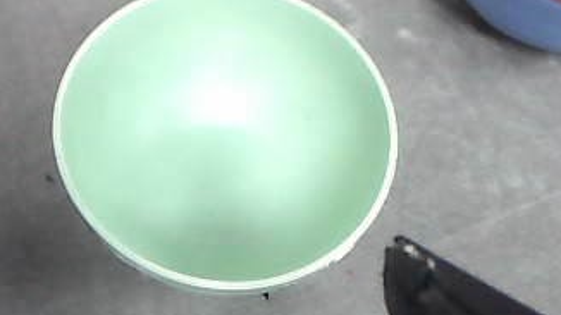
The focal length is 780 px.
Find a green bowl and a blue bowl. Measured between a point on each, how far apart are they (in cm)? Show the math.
Green bowl: at (226, 124), depth ~ 41.7 cm
Blue bowl: at (529, 16), depth ~ 40.8 cm
Difference across the image ~ 16.6 cm
Depth difference = 41.7 - 40.8 = 0.9 cm
Straight-line distance = sqrt(difference across the image**2 + depth difference**2) = sqrt(16.6**2 + 0.9**2) = 16.6 cm
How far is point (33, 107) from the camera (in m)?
0.430
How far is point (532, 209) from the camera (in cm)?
40.6
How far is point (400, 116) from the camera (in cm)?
43.3
